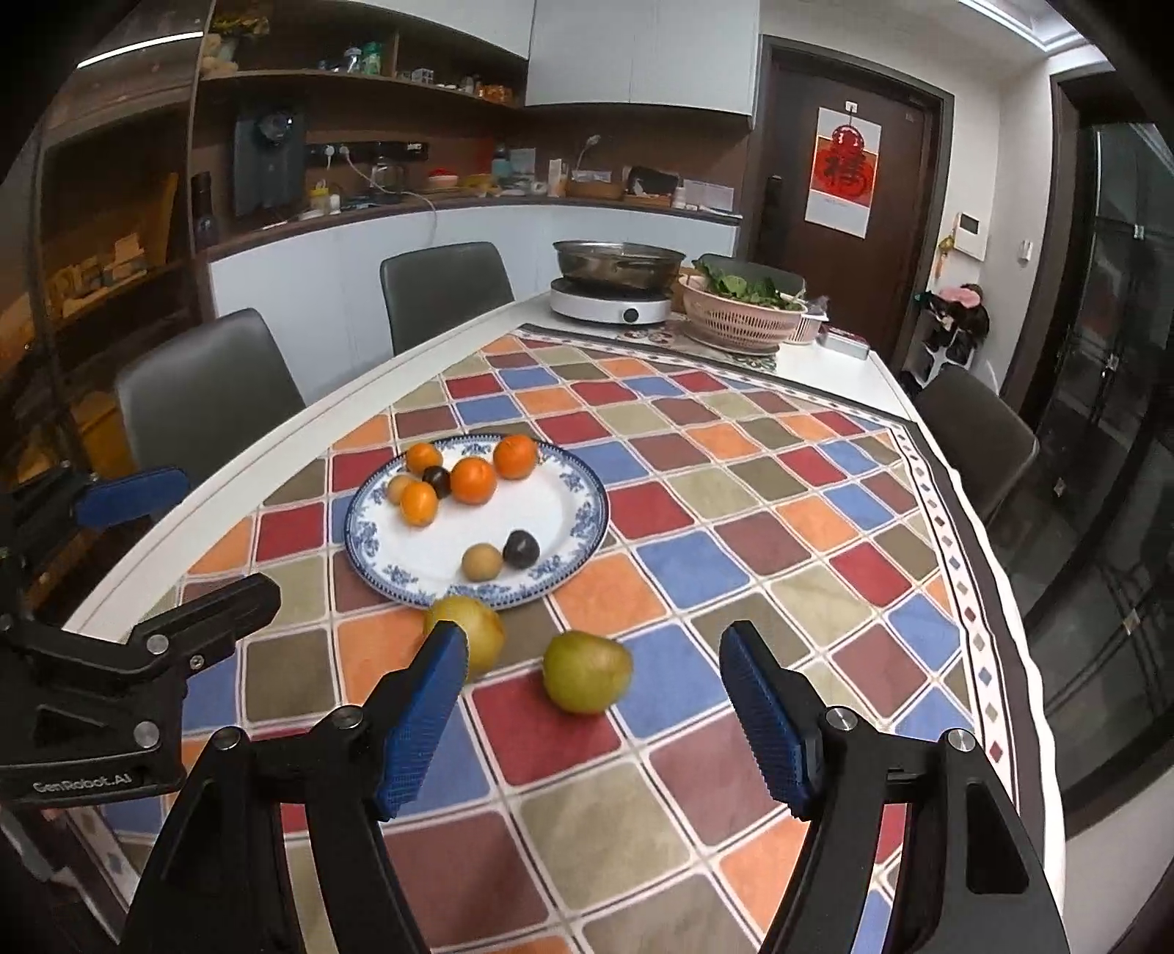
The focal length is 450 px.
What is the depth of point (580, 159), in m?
1.76
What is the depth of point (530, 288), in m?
1.84
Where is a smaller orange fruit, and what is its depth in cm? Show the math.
Location: (515, 455)
Opposite edges: (515, 434), (515, 479)
Size in the image = 479 − 434 = 45 px
Actual size ≈ 4.0 cm
Depth = focal length × actual size ÷ size in the image = 450 × 4.0 ÷ 45 = 40.0 cm
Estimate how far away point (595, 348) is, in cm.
71.0
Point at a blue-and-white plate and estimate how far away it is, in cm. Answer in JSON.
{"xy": [560, 505], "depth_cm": 38.1}
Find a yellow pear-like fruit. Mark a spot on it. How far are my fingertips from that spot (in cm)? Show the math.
Where the fingertips would meet: pixel (598, 630), depth ≈ 12.9 cm
Yellow pear-like fruit: pixel (585, 671), depth ≈ 22.1 cm
Ahead = object depth − fingertip depth = 22.1 − 12.9 = 9.2 cm
Right of the fingertips ≈ -0.6 cm
Down from the fingertips ≈ 4.8 cm
Distance = √(ahead² + right² + down²) = √(9.2² + (-0.6)² + 4.8²) = 10.4 cm
